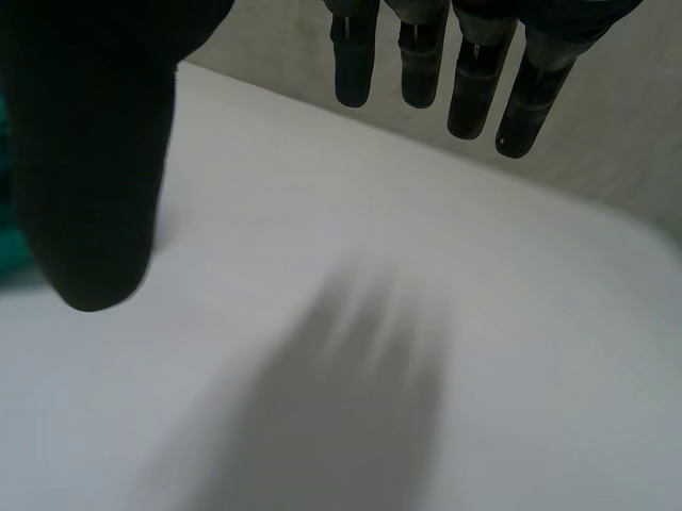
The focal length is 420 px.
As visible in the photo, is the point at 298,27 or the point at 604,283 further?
the point at 298,27

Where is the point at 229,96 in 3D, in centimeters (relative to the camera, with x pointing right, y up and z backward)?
(-16.4, 23.7, -63.7)

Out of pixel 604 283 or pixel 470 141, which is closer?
pixel 604 283

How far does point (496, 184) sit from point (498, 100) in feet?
0.439

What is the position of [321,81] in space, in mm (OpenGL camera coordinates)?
(-27, 289, -709)

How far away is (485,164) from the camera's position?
2.234ft

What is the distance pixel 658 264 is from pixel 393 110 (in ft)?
1.428

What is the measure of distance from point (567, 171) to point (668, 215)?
16.4cm

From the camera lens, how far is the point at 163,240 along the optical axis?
344 mm

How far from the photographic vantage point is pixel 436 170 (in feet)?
1.989

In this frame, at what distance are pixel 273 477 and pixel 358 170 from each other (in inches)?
15.58

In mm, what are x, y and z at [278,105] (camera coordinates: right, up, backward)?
(-92, 229, -656)

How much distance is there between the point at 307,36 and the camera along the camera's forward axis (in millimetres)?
683

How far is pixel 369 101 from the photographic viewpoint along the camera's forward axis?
27.47 inches

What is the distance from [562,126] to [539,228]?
0.206 metres

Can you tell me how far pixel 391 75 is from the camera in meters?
0.670

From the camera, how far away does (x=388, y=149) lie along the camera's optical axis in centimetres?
62.7

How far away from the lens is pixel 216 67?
753 mm

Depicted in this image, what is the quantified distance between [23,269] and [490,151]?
0.629m

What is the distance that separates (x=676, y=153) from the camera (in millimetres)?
599

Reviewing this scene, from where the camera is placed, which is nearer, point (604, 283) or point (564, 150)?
point (604, 283)
